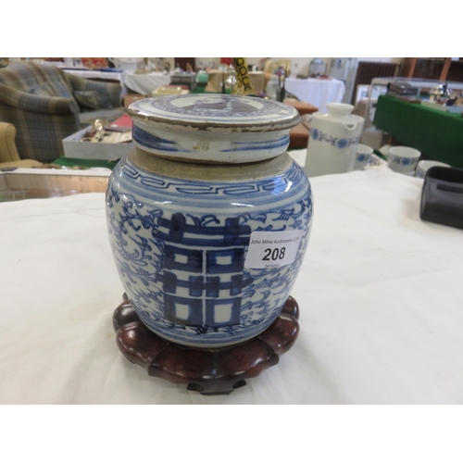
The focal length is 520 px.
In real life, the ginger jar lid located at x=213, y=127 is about 11 cm long.
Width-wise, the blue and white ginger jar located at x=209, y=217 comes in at 14 cm.
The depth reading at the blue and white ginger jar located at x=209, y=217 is 35 cm.
